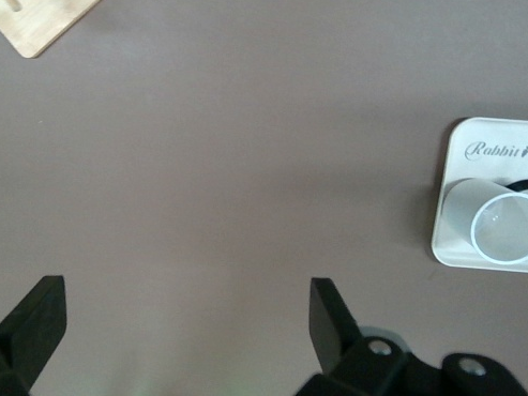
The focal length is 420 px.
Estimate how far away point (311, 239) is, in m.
0.62
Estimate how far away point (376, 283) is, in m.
0.62
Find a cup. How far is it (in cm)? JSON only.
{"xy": [503, 222], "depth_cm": 58.5}
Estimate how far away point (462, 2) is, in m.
0.55
